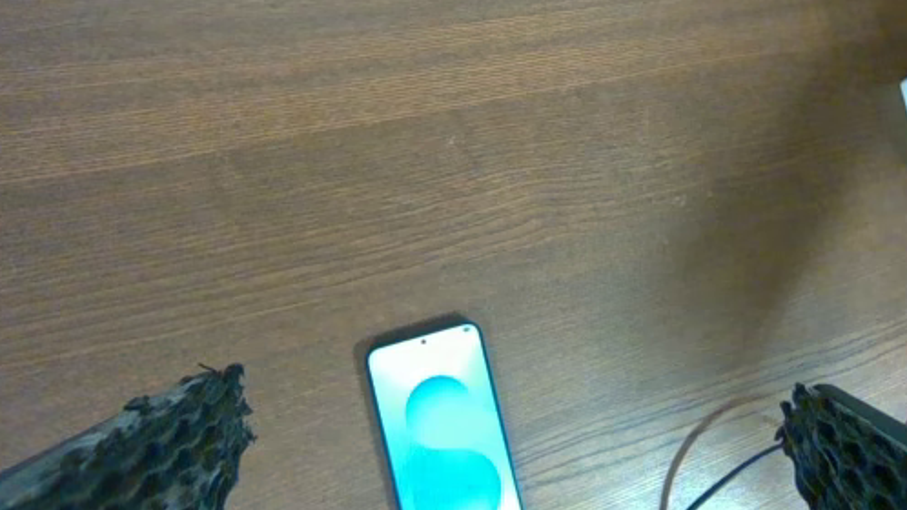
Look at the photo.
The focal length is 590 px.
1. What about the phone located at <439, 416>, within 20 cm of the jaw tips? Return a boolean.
false
